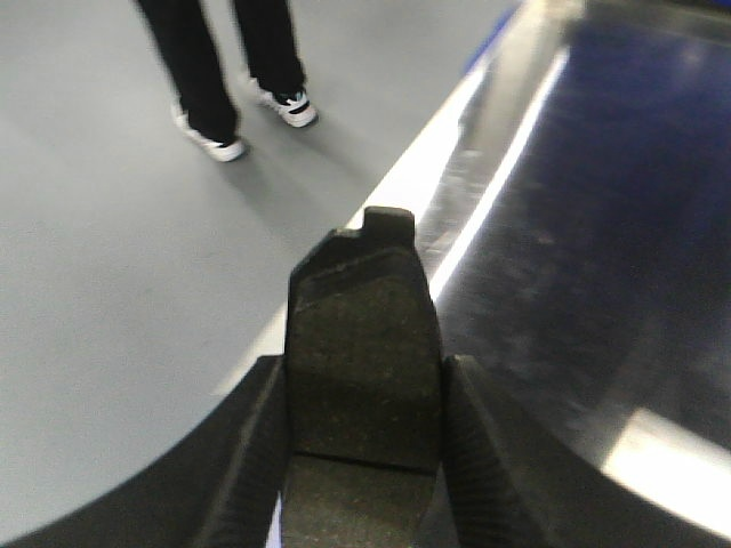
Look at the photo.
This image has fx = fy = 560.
what depth is the spot at x=499, y=414 at
Measure in m. Leave out the unit.
=> 0.09
Can you estimate how far the spot at x=499, y=414 is from the spot at x=182, y=359 (m)? Leave out the unit.
=> 1.27
Compute the norm of the vector from the spot at x=110, y=238 to the spot at x=484, y=62. Measure in m. Leave out the unit.
=> 1.22
Guess how far the spot at x=619, y=408 is from the lens. Measure in m. Leave out the unit.
=> 0.34
What's the z-distance of the spot at x=144, y=414 from the camera (m)? Leave out the unit.
=> 1.21
What depth would a depth sensor at the camera report for the spot at x=123, y=266 (m)? Leave out the unit.
=> 1.40
Report the depth value at the spot at x=182, y=359. Measure in m. Leave out the unit.
=> 1.27
Let me know the depth of the spot at x=110, y=238. Measure in m. Leave out the unit.
=> 1.45
